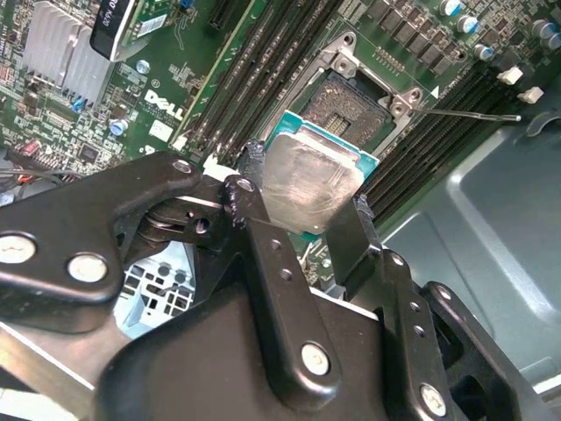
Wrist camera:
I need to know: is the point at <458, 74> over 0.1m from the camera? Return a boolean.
true
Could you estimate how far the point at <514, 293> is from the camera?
17.5cm
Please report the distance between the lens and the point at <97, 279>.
5.8cm
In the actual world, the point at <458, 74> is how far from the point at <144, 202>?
20.8cm
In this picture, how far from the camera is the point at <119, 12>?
13.3cm
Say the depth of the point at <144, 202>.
8.4cm
